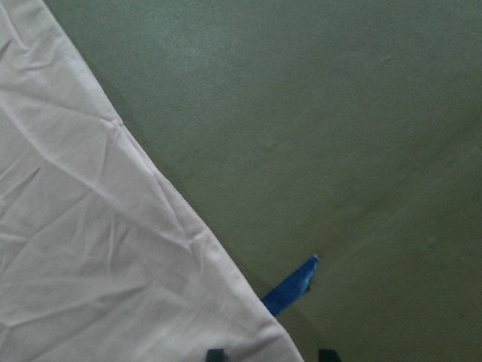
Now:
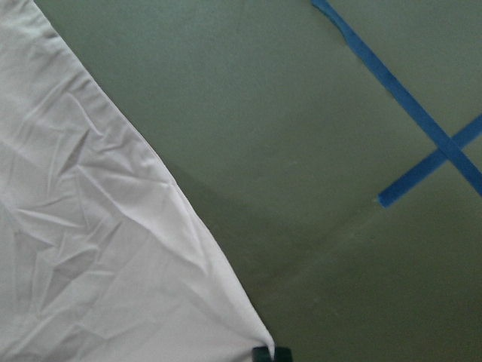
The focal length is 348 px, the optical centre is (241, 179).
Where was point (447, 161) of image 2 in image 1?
out of view
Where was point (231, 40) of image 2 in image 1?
out of view
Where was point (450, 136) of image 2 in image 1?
out of view
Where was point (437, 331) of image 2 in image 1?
out of view
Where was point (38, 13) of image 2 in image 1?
out of view
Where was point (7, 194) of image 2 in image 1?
out of view
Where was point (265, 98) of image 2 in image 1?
out of view
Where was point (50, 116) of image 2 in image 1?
out of view
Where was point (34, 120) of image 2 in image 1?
out of view
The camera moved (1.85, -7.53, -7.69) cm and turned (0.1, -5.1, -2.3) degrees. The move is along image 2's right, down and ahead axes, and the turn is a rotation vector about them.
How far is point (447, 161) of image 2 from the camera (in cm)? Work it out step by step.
In image 1: out of view, so can't triangulate
Depth by eye ≈ 23.9 cm
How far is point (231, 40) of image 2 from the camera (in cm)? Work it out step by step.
In image 1: out of view, so can't triangulate
Depth by eye ≈ 27.4 cm
